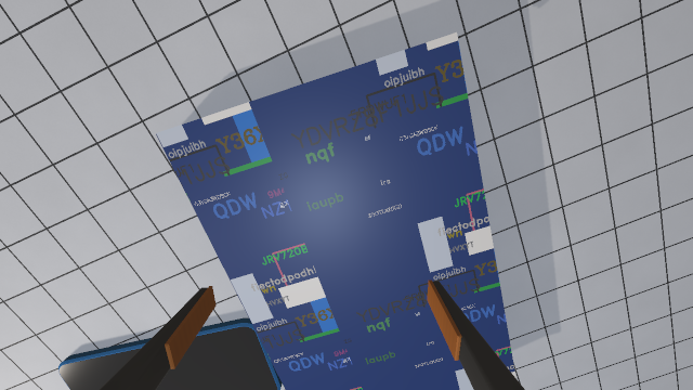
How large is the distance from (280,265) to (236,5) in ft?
0.50

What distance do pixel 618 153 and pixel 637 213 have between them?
50 mm

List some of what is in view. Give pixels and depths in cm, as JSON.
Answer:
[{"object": "book", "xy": [352, 220], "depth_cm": 16.6}, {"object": "phone", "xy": [200, 367], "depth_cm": 20.8}]

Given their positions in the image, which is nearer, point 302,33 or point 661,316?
point 302,33

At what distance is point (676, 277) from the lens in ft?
0.69

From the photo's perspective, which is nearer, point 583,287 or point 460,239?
point 460,239

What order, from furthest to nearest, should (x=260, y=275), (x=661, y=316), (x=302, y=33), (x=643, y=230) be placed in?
(x=661, y=316), (x=643, y=230), (x=260, y=275), (x=302, y=33)

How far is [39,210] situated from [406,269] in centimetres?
24.2

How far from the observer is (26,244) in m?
0.18

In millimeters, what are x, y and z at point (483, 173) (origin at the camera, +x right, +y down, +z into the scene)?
(91, -14, 181)

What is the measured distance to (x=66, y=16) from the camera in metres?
0.15

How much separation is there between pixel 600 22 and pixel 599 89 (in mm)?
37

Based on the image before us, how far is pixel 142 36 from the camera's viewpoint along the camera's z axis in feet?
0.50

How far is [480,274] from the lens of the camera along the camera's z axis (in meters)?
0.18

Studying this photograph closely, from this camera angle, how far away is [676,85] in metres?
0.17

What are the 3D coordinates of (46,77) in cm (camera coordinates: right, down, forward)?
(-17.1, -6.7, 15.6)

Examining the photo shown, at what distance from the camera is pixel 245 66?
0.16 m

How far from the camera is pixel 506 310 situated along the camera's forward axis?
0.21 m
